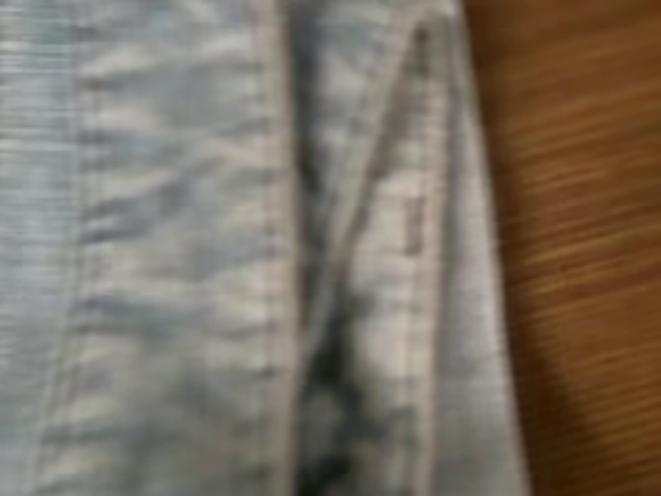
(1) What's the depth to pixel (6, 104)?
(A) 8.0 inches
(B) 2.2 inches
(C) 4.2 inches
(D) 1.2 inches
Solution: (A) 8.0 inches
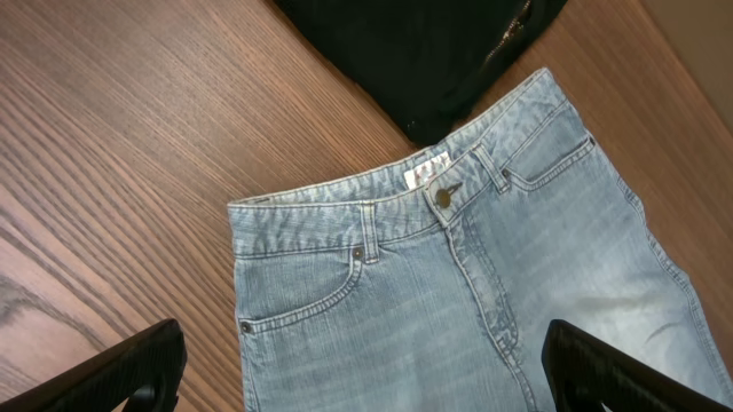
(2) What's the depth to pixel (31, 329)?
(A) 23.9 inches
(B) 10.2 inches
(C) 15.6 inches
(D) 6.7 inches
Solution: (B) 10.2 inches
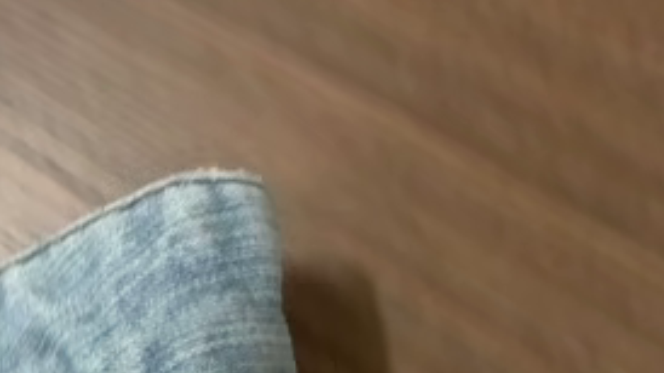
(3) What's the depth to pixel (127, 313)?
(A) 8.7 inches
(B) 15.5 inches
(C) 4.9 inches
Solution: (C) 4.9 inches
